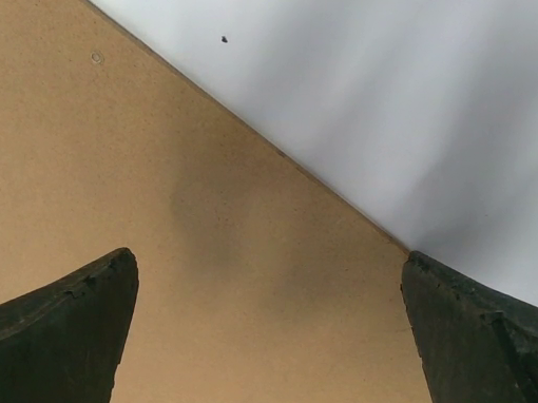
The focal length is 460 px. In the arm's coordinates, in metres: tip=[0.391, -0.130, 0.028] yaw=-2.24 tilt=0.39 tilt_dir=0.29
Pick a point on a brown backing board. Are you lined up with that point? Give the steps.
Brown backing board: pixel (40, 158)
Spot straight below the gripper: (280, 232)
Error right in the picture ≈ -0.100 m
Error up in the picture ≈ 0.009 m
Picture right, in the arm's axes = (cos(yaw), sin(yaw)) = (cos(-2.24), sin(-2.24)) = (-0.620, -0.784)
Picture up, in the arm's axes = (-sin(yaw), cos(yaw)) = (0.784, -0.620)
Move = error right × picture right + error up × picture up = -0.100 × (-0.620, -0.784) + 0.009 × (0.784, -0.620) = (0.069, 0.073) m
Target = tip + move = (0.391, -0.130) + (0.069, 0.073) = (0.460, -0.057) m
Distance to move = √(0.069² + 0.073²) = 0.100 m
Lined up (within 0.02 m)? 0.100 ≥ 0.02, so no
